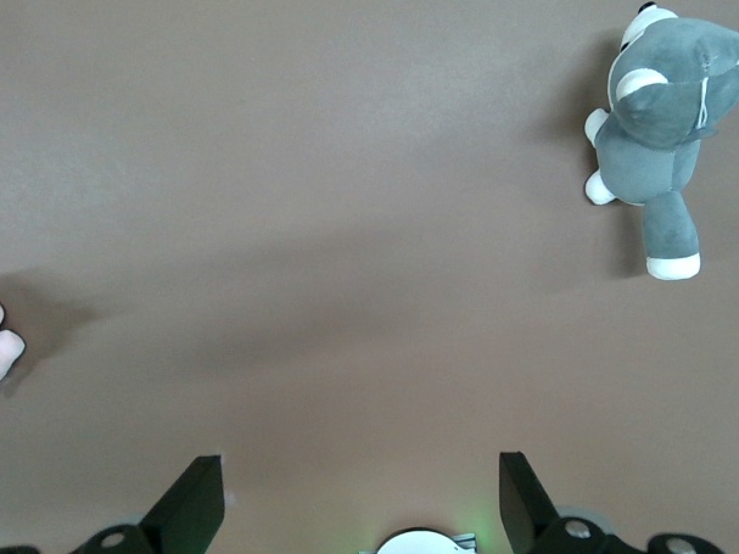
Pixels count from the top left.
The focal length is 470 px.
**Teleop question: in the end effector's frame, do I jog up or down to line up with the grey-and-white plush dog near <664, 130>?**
up

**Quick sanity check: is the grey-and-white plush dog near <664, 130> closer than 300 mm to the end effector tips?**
no

